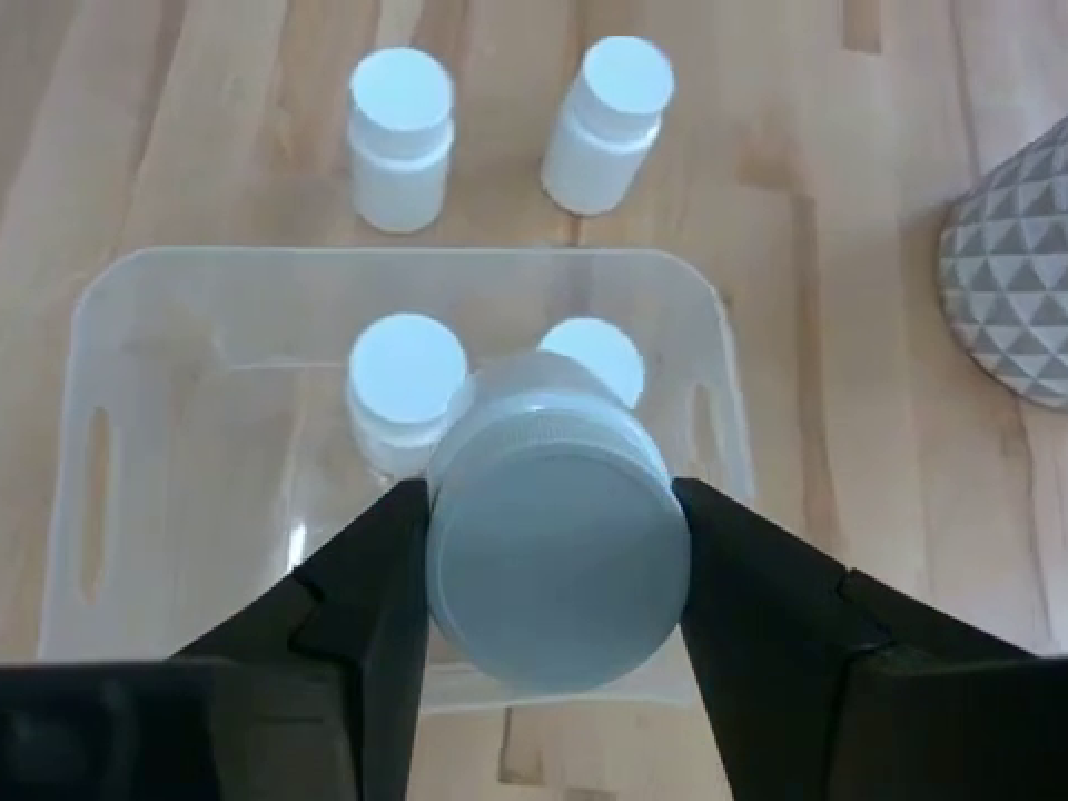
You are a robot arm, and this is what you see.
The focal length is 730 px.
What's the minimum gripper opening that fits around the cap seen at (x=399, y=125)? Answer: around 3.5 cm
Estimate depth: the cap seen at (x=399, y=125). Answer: around 25.1 cm
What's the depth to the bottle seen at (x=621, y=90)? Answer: around 26.9 cm
